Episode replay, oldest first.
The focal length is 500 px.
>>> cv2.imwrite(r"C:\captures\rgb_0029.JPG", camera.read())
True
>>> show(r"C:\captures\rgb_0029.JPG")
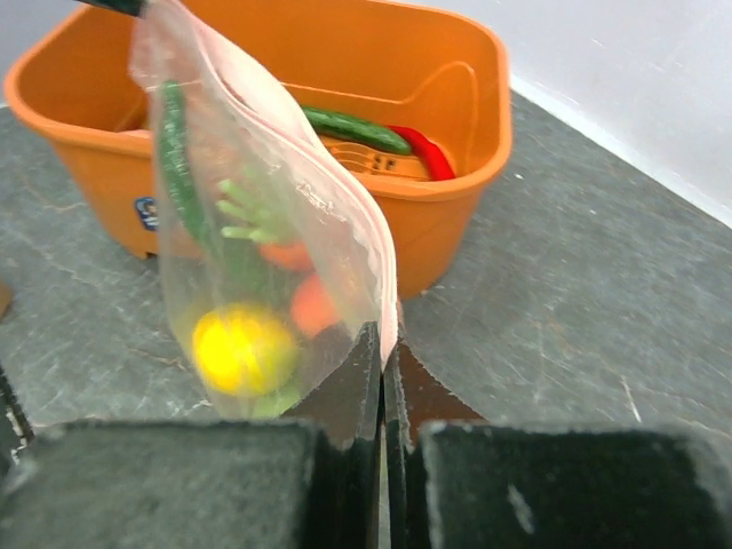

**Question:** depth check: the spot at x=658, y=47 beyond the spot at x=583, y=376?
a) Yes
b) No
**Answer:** a

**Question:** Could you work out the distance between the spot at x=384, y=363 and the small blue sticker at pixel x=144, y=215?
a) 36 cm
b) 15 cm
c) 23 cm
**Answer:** a

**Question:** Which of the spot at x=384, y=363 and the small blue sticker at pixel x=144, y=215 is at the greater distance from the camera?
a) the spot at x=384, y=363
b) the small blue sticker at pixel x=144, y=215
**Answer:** b

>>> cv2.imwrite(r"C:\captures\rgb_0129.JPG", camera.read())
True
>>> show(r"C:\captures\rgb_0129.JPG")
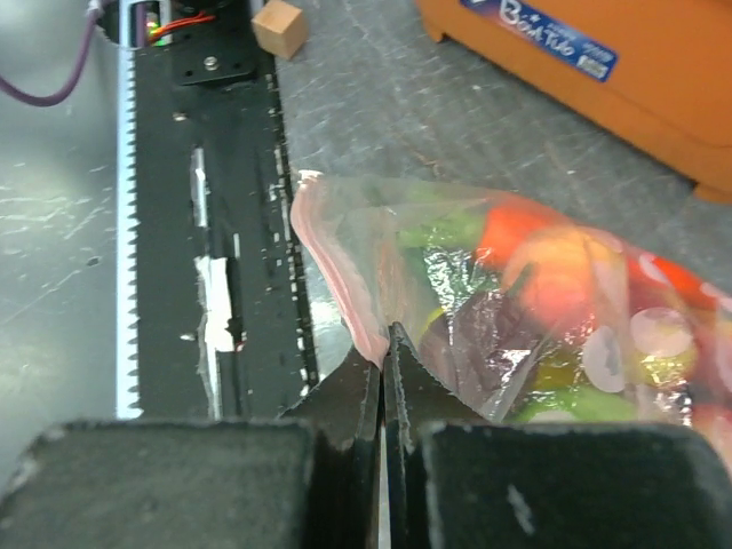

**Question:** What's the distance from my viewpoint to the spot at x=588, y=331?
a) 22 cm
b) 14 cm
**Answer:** a

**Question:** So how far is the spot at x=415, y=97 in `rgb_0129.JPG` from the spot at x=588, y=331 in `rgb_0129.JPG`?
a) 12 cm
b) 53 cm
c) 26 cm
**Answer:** c

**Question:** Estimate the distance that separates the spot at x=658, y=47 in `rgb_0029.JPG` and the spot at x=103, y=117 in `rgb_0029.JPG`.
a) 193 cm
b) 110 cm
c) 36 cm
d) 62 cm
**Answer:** d

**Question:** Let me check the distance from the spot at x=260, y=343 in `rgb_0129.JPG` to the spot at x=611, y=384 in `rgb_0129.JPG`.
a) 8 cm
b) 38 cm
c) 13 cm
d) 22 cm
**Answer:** d

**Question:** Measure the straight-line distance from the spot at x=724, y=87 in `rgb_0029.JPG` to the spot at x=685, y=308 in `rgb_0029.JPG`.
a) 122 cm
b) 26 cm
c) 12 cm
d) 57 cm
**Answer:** b

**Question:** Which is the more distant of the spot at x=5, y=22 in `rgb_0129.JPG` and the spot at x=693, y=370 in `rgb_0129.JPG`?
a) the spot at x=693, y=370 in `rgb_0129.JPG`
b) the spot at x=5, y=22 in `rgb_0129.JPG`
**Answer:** b

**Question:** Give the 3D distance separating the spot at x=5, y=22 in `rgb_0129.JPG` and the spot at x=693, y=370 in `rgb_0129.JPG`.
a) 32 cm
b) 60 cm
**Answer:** b

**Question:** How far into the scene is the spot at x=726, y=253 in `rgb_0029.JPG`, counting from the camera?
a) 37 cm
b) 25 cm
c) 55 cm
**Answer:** c

